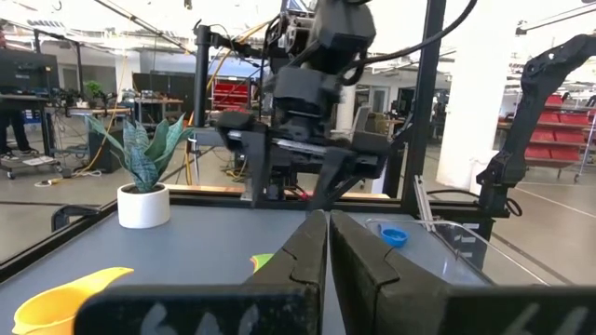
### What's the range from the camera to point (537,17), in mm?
Estimated at 4193 millimetres.

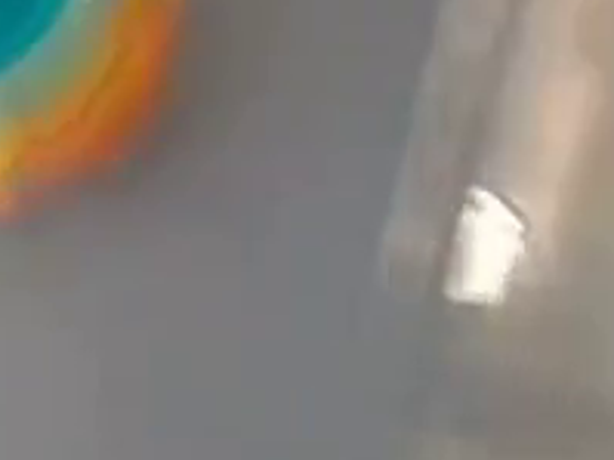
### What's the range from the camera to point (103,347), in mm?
Estimated at 273 millimetres.

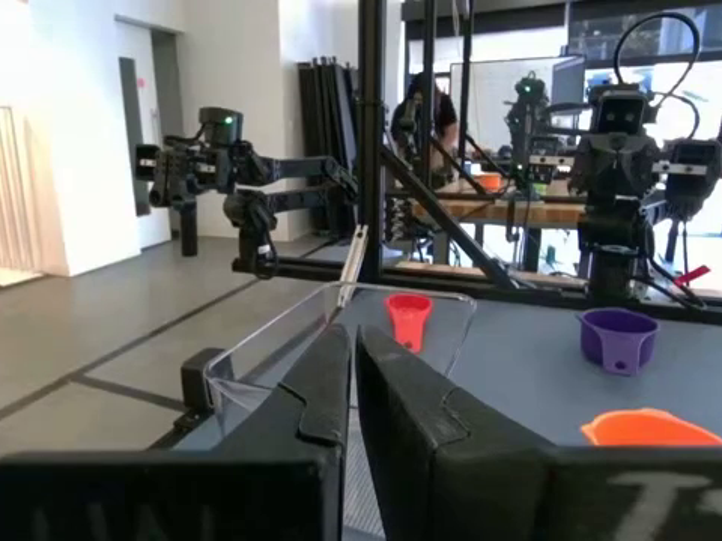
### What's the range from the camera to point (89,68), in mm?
Estimated at 3555 millimetres.

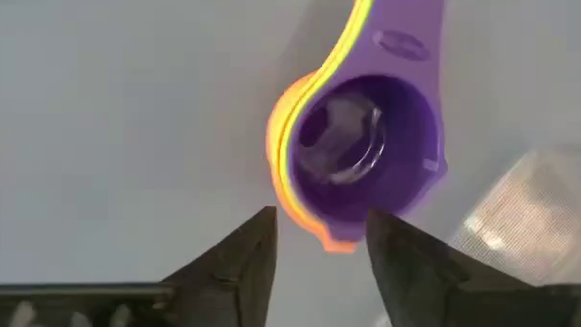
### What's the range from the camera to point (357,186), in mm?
Estimated at 157 millimetres.

